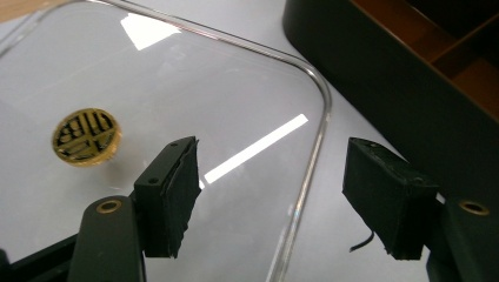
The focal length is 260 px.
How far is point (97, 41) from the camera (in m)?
0.208
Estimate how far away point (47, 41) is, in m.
0.205
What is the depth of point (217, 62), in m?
0.205
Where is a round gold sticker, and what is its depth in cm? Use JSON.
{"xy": [86, 136], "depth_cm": 13.6}
